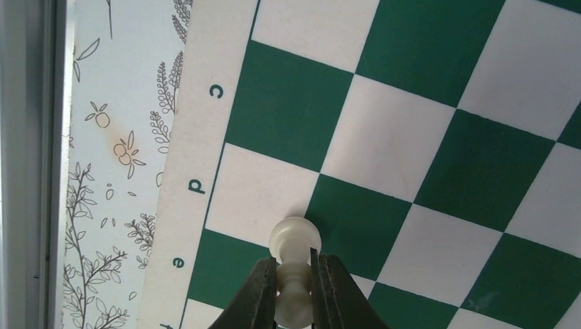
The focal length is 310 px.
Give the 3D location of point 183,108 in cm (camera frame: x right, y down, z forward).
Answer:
(-3.9, -2.0, 11.1)

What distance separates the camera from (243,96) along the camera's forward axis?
10.8 cm

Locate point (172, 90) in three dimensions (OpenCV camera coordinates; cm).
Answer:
(-4.3, -2.7, 11.1)

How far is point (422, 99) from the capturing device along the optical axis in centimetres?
10.4

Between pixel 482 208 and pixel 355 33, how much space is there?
0.079 m

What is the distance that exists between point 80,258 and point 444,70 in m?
0.166

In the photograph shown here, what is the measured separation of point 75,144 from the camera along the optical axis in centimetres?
12.1

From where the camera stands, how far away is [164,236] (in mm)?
127

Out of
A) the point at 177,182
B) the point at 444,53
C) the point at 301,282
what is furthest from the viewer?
the point at 177,182

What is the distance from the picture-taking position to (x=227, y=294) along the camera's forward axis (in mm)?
133

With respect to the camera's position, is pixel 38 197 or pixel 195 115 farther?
pixel 38 197

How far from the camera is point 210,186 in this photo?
0.390 feet

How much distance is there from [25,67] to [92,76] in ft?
0.086

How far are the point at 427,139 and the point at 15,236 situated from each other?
17.7 centimetres

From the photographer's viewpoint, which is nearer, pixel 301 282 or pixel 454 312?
pixel 301 282

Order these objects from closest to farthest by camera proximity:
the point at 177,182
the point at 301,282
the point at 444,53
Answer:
1. the point at 301,282
2. the point at 444,53
3. the point at 177,182

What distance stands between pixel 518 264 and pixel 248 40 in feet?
0.434

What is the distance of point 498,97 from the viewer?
10.1cm

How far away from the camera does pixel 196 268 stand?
13.0 cm

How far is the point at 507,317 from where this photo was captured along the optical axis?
125 millimetres

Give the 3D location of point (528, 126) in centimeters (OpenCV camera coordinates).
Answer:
(8.2, -1.3, 10.3)

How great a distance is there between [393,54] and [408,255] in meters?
0.076

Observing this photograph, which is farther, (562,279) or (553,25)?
(562,279)
